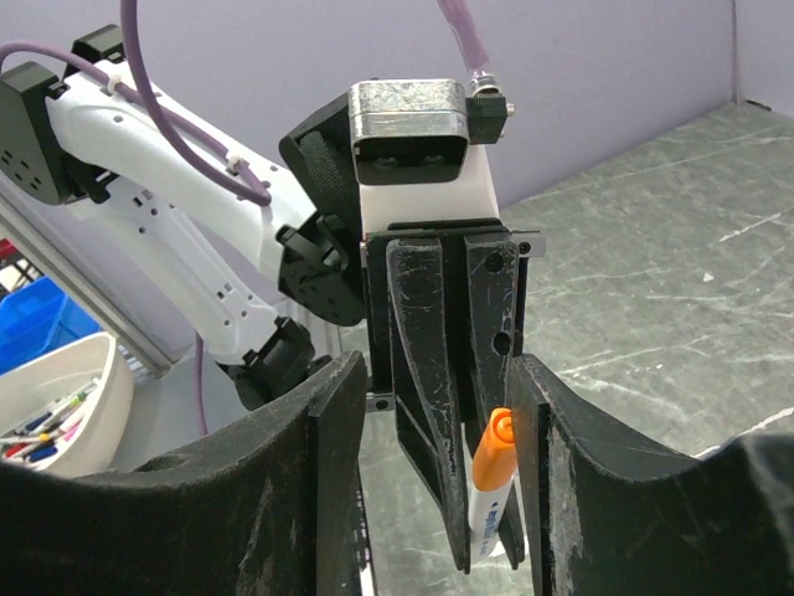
<question>How far are you from the orange cap? Measure from the fingertips. Answer in inches.</question>
<answer>1.1 in</answer>
